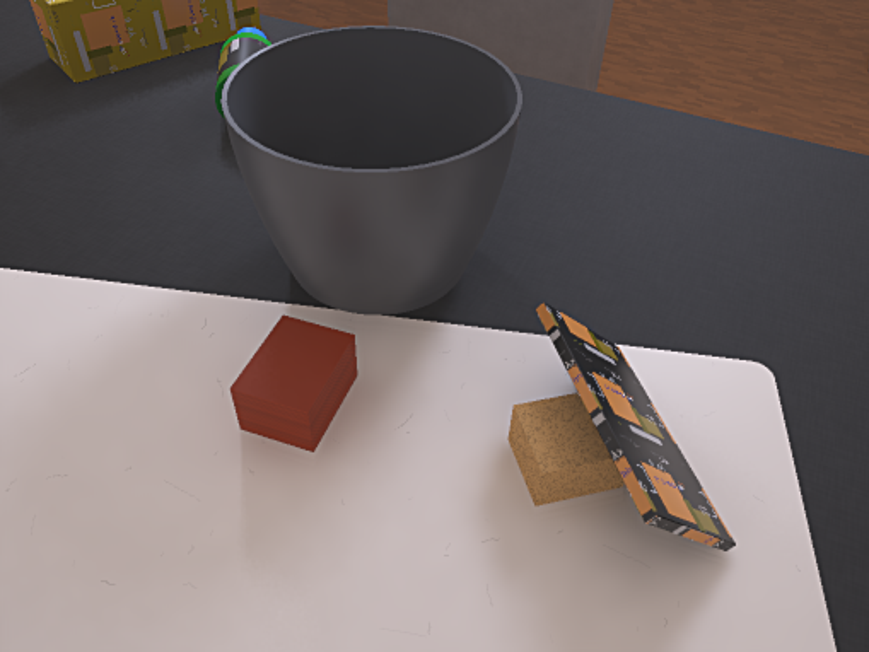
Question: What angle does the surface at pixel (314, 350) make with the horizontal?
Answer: About 0°

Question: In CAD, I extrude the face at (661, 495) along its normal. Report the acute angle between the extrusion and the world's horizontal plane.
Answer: About 48°

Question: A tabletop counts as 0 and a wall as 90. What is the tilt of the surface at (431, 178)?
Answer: About 87°

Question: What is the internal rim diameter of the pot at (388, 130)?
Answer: About 16 cm

